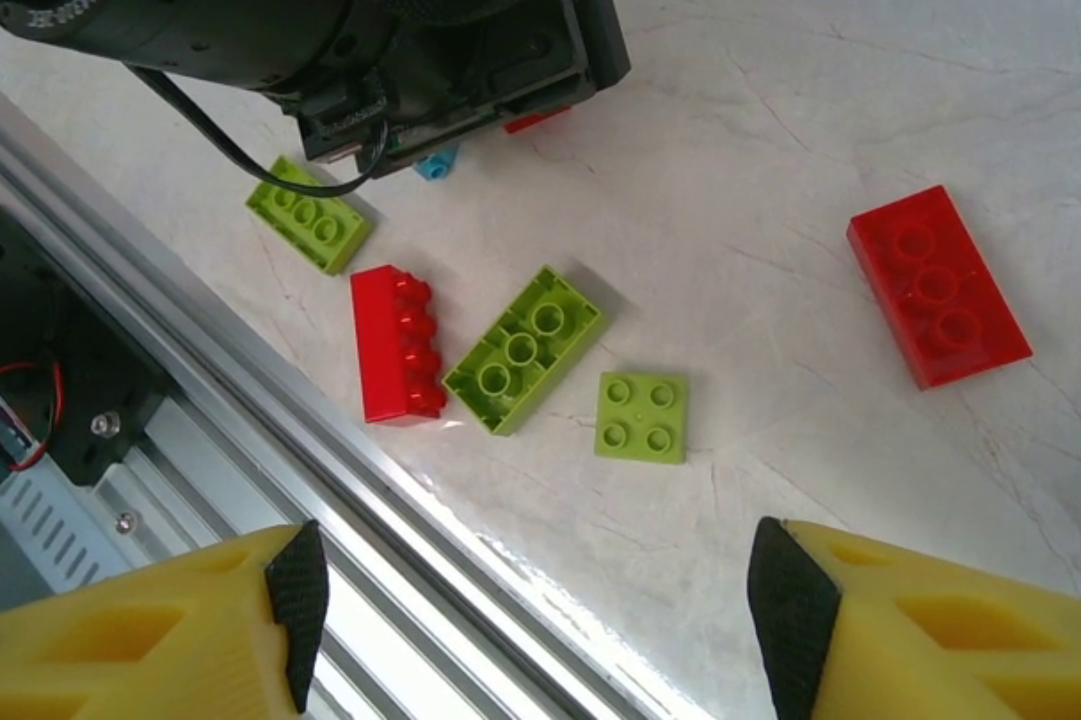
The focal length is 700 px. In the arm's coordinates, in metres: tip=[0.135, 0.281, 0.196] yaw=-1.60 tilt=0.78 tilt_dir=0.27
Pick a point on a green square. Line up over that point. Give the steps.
Green square: pixel (642, 413)
Spot straight below the gripper: (675, 515)
Error right in the picture: about -0.007 m
Error up in the picture: about 0.037 m
Picture right, in the arm's axes = (cos(yaw), sin(yaw)) = (cos(-1.60), sin(-1.60)) = (-0.029, -1.000)
Picture up, in the arm's axes = (-sin(yaw), cos(yaw)) = (1.000, -0.029)
Move = error right * picture right + error up * picture up = -0.007 * (-0.029, -1.000) + 0.037 * (1.000, -0.029) = (0.037, 0.006) m
Target = tip + move = (0.135, 0.281) + (0.037, 0.006) = (0.172, 0.287) m
Length of the move = sqrt(0.037^2 + 0.006^2) = 0.037 m
Lined up already (within 0.02 m)? 0.037 >= 0.02, so no
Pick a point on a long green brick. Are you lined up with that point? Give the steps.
Long green brick: pixel (525, 347)
Spot straight below the gripper: (675, 515)
Error right in the picture: about -0.054 m
Error up in the picture: about 0.065 m
Picture right, in the arm's axes = (cos(yaw), sin(yaw)) = (cos(-1.60), sin(-1.60)) = (-0.029, -1.000)
Picture up, in the arm's axes = (-sin(yaw), cos(yaw)) = (1.000, -0.029)
Move = error right * picture right + error up * picture up = -0.054 * (-0.029, -1.000) + 0.065 * (1.000, -0.029) = (0.067, 0.052) m
Target = tip + move = (0.135, 0.281) + (0.067, 0.052) = (0.202, 0.333) m
Length of the move = sqrt(0.067^2 + 0.052^2) = 0.085 m
Lined up (within 0.02 m)? 0.085 >= 0.02, so no
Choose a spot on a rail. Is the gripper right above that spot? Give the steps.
Rail: pixel (232, 400)
Spot straight below the gripper: (675, 515)
Error right in the picture: about -0.210 m
Error up in the picture: about 0.053 m
Picture right, in the arm's axes = (cos(yaw), sin(yaw)) = (cos(-1.60), sin(-1.60)) = (-0.029, -1.000)
Picture up, in the arm's axes = (-sin(yaw), cos(yaw)) = (1.000, -0.029)
Move = error right * picture right + error up * picture up = -0.210 * (-0.029, -1.000) + 0.053 * (1.000, -0.029) = (0.059, 0.208) m
Target = tip + move = (0.135, 0.281) + (0.059, 0.208) = (0.194, 0.489) m
Length of the move = sqrt(0.059^2 + 0.208^2) = 0.216 m
Lined up (within 0.02 m)? 0.216 >= 0.02, so no
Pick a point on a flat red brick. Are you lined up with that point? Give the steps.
Flat red brick: pixel (939, 287)
Spot straight below the gripper: (675, 515)
Error right in the picture: about 0.096 m
Error up in the picture: about 0.074 m
Picture right, in the arm's axes = (cos(yaw), sin(yaw)) = (cos(-1.60), sin(-1.60)) = (-0.029, -1.000)
Picture up, in the arm's axes = (-sin(yaw), cos(yaw)) = (1.000, -0.029)
Move = error right * picture right + error up * picture up = 0.096 * (-0.029, -1.000) + 0.074 * (1.000, -0.029) = (0.071, -0.098) m
Target = tip + move = (0.135, 0.281) + (0.071, -0.098) = (0.206, 0.183) m
Length of the move = sqrt(0.071^2 + (-0.098)^2) = 0.121 m
Lined up (within 0.02 m)? 0.121 >= 0.02, so no
